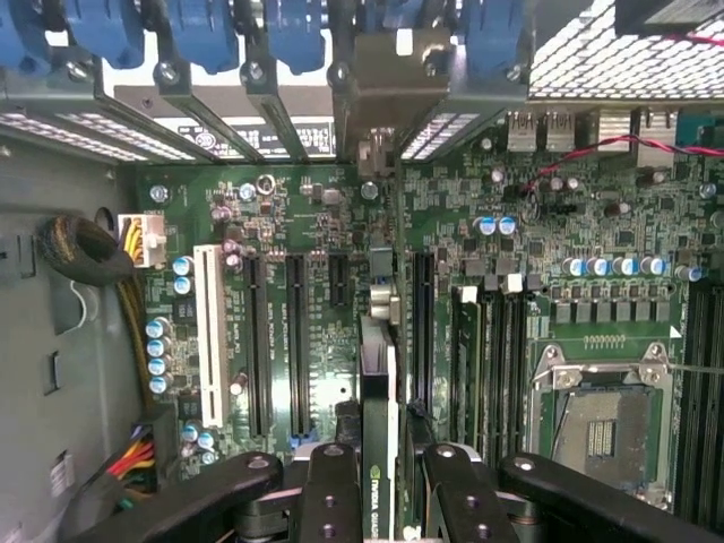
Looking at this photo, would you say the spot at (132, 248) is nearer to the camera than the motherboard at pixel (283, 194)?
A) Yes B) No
A
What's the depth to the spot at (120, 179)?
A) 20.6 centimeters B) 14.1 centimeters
A
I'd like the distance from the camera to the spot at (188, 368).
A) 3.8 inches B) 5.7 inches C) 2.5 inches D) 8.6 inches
D
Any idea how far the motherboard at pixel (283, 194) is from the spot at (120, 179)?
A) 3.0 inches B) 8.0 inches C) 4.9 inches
A
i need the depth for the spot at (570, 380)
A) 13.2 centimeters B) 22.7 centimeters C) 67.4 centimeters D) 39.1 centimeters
B
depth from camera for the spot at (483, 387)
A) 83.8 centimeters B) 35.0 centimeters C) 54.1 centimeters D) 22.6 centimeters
D
